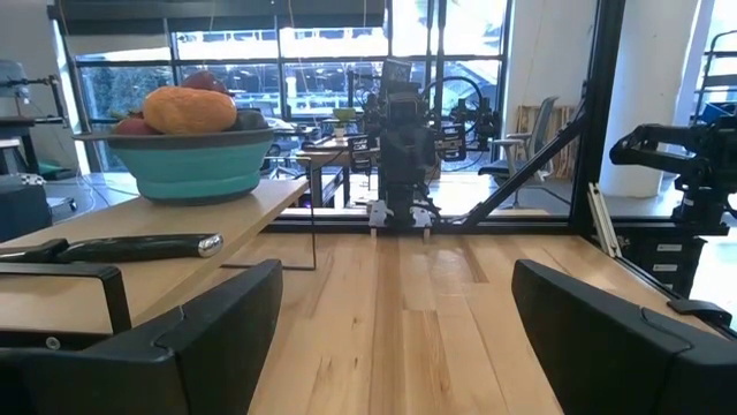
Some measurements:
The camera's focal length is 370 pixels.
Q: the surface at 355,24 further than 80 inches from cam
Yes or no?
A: yes
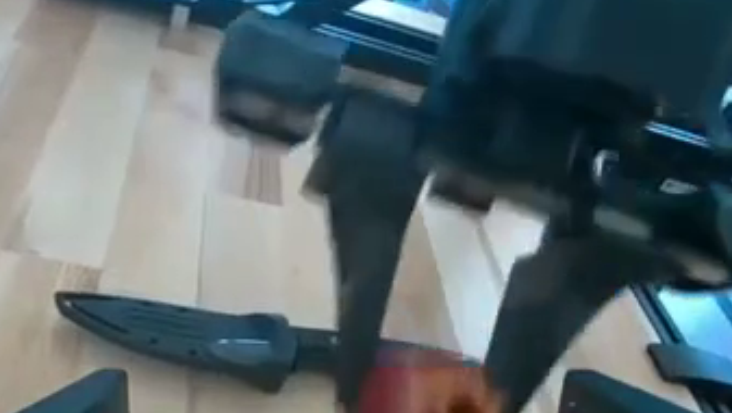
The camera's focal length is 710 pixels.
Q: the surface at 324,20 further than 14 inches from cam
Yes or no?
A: yes
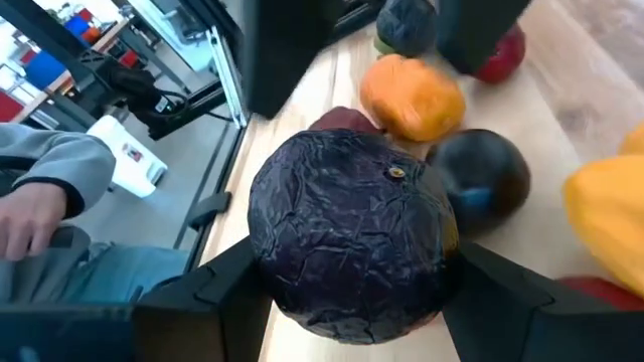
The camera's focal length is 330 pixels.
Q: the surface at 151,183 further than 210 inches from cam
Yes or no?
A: no
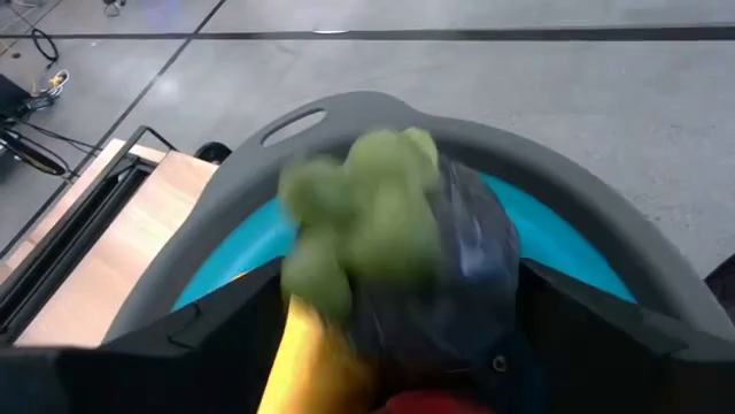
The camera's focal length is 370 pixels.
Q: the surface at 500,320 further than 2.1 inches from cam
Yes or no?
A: yes
